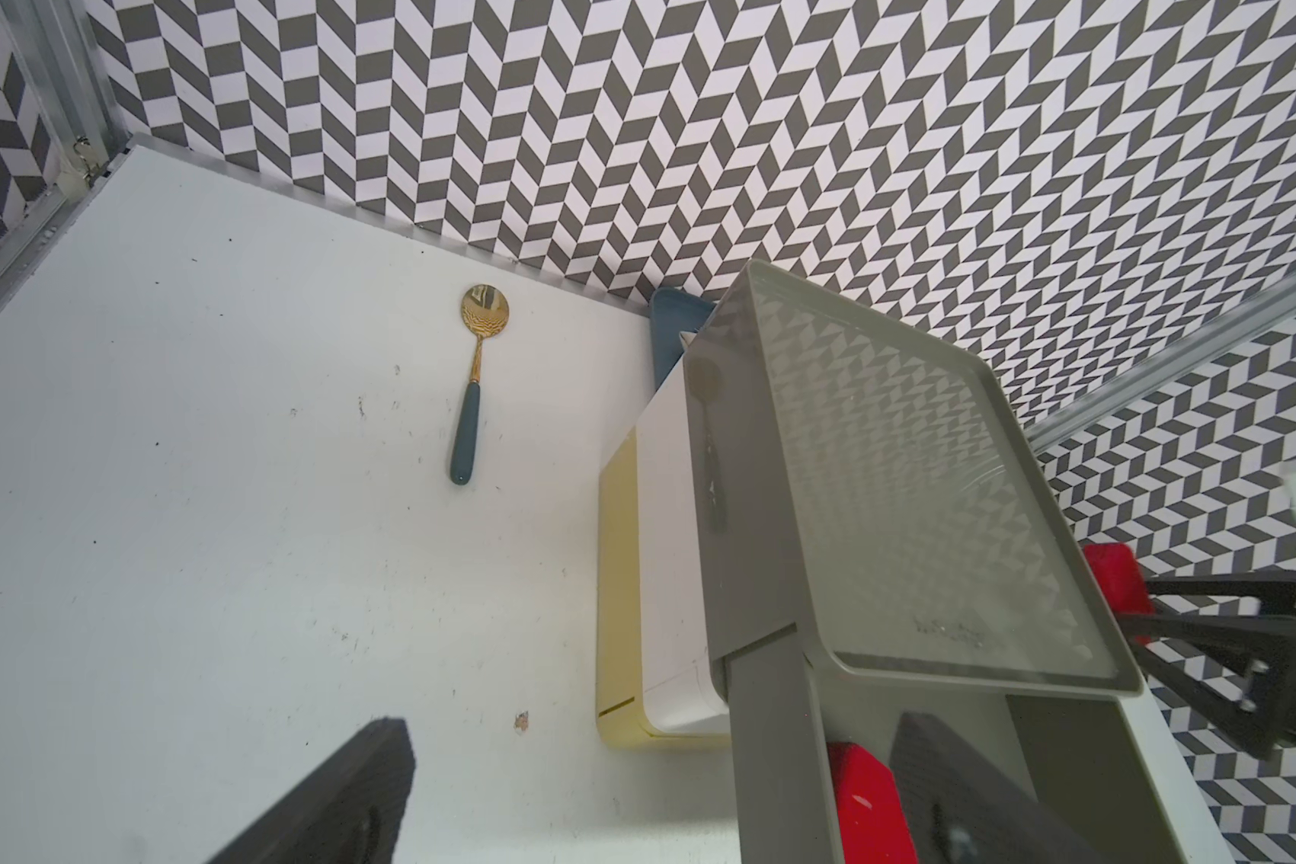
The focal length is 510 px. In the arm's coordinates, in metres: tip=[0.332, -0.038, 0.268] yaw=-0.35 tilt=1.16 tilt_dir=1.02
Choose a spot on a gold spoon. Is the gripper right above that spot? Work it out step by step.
Gold spoon: pixel (484, 303)
Spot straight below the gripper: (434, 806)
Gap right in the image ≈ -0.035 m (measured parallel to the ground, though from here the point appears right of the landing spot)
Gap up in the image ≈ 0.356 m
Image right, in the arm's axes = (cos(yaw), sin(yaw)) = (cos(-0.35), sin(-0.35)) = (0.939, -0.343)
Image up, in the arm's axes = (-sin(yaw), cos(yaw)) = (0.343, 0.939)
Move = gap right · image right + gap up · image up = -0.035 · (0.939, -0.343) + 0.356 · (0.343, 0.939) = (0.089, 0.346) m
New position = tip + move = (0.332, -0.038) + (0.089, 0.346) = (0.421, 0.308) m
Length of the move = √(0.089² + 0.346²) = 0.357 m
Lined up (within 0.02 m)? 0.357 ≥ 0.02, so no
